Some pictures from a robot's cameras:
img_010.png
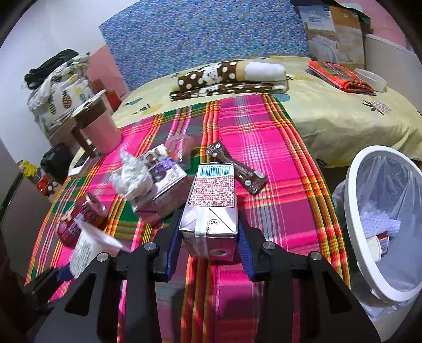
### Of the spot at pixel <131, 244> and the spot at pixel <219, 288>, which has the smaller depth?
spot at pixel <219, 288>

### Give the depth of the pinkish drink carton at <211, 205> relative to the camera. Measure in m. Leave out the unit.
0.109

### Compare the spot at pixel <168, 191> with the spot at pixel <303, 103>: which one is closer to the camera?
spot at pixel <168, 191>

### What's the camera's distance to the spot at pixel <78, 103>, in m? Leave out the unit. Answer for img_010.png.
0.740

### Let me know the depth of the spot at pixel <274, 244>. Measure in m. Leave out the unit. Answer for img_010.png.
0.075

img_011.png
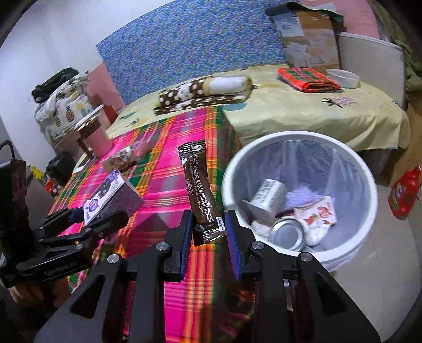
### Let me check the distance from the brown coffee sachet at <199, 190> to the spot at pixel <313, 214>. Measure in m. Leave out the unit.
0.211

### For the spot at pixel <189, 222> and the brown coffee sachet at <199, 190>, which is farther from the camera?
brown coffee sachet at <199, 190>

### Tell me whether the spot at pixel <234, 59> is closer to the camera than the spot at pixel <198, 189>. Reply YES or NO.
NO

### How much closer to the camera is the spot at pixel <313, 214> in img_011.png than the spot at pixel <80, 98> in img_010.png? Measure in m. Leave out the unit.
0.521

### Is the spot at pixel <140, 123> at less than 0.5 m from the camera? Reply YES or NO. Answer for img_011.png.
NO

